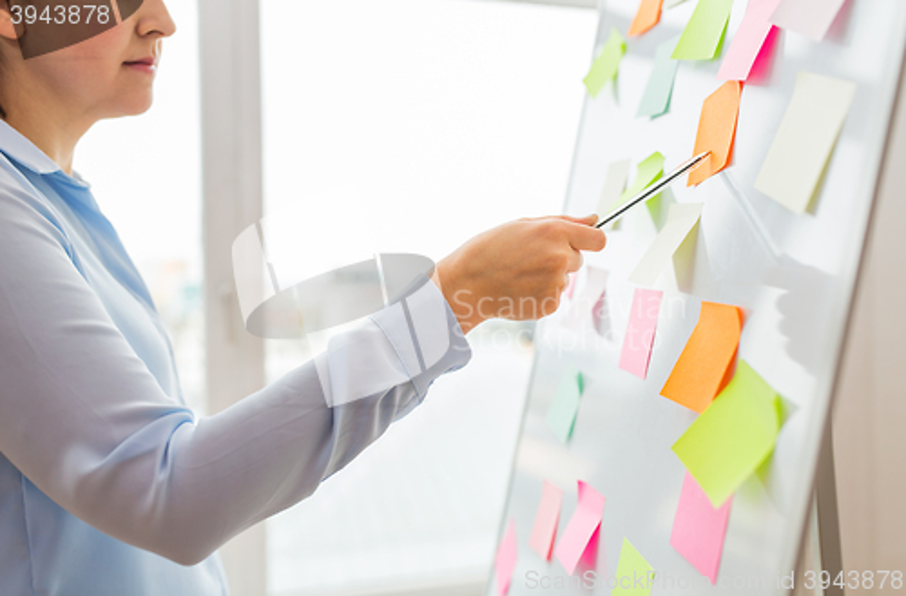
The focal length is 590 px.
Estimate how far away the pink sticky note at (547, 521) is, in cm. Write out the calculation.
Edge pixels: (554, 485), (538, 555)
Actual span ≈ 8.2 cm
Apparent span = √((554 - 538)² + (555 - 485)²) = 72 px
Depth = focal length × actual span / apparent span = 590 × 8.2 / 72 = 67.2 cm
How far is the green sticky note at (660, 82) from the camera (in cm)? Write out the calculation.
Edge pixels: (675, 36), (650, 118)
Actual span ≈ 8.6 cm
Apparent span = √((675 - 650)² + (118 - 36)²) = 86 px
Depth = focal length × actual span / apparent span = 590 × 8.6 / 86 = 59.0 cm
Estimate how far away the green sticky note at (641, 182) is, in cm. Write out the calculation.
Edge pixels: (616, 203), (663, 167)
Actual span ≈ 5.9 cm
Apparent span = √((663 - 616)² + (203 - 167)²) = 59 px
Depth = focal length × actual span / apparent span = 590 × 5.9 / 59 = 59.0 cm
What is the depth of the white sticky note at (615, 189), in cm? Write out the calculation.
Edge pixels: (619, 160), (603, 218)
Actual span ≈ 6.7 cm
Apparent span = √((619 - 603)² + (218 - 160)²) = 60 px
Depth = focal length × actual span / apparent span = 590 × 6.7 / 60 = 65.9 cm
